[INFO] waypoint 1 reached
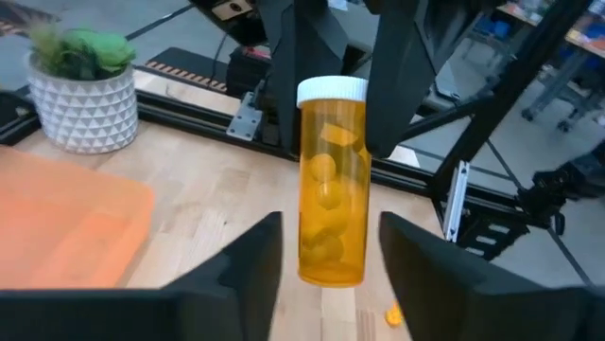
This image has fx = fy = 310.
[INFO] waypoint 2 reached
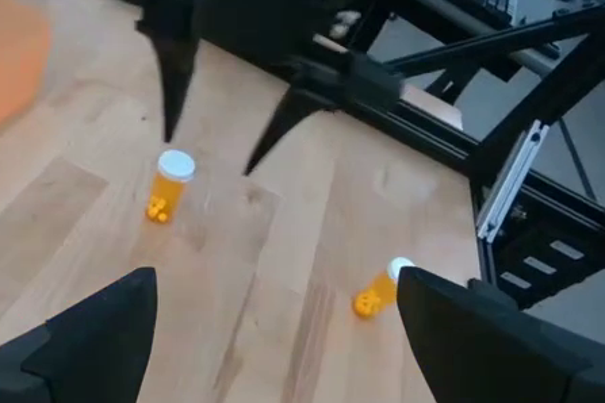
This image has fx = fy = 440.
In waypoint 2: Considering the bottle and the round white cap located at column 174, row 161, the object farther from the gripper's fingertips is the bottle.
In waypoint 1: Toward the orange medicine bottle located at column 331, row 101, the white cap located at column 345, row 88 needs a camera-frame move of 4 mm to the left, 4 mm down and 0 mm forward.
